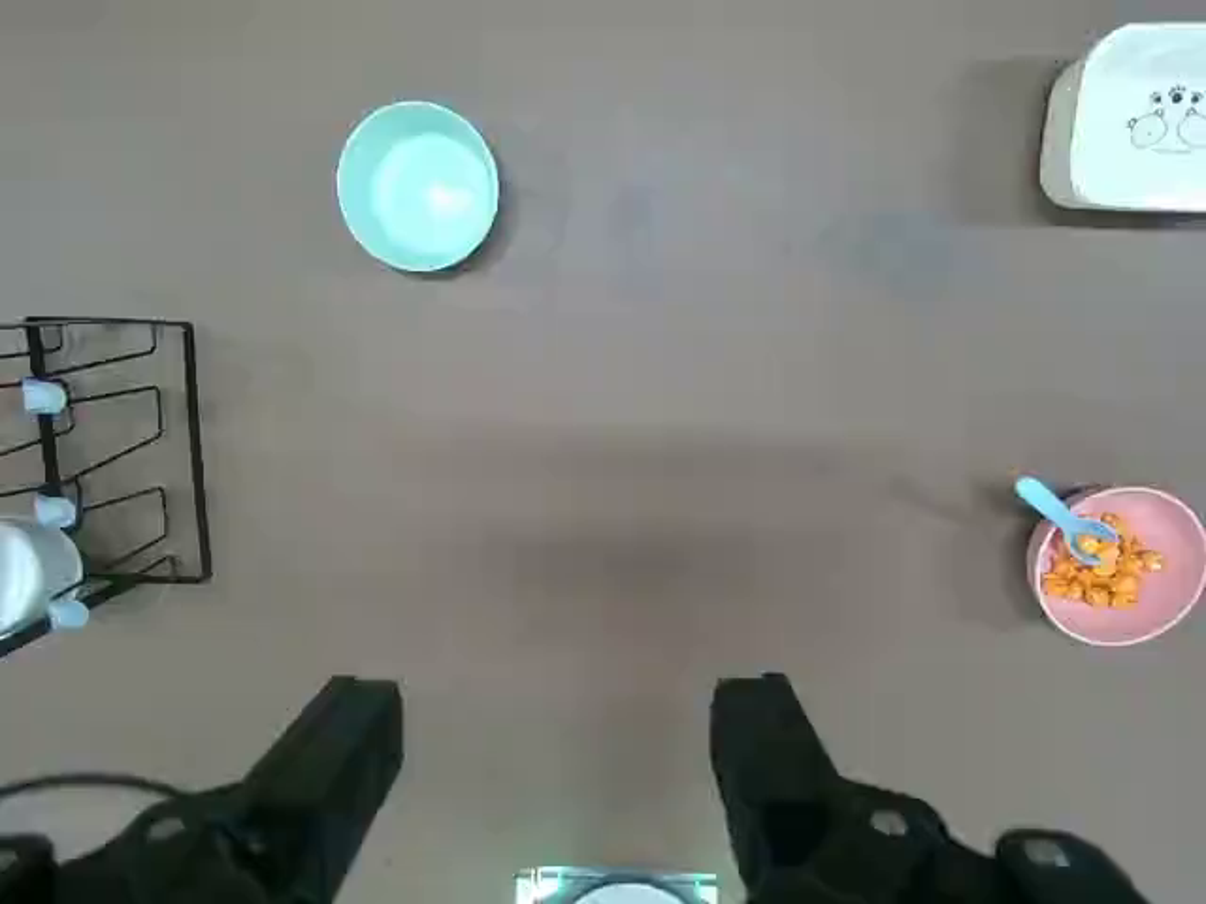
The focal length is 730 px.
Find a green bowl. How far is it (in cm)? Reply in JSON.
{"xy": [417, 183], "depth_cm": 57.3}
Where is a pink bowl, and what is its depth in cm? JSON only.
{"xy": [1122, 564], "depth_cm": 60.6}
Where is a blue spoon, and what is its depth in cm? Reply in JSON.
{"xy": [1056, 515], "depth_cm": 55.5}
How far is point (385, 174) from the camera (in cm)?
56.8
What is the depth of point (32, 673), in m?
0.672
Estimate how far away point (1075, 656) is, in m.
0.658
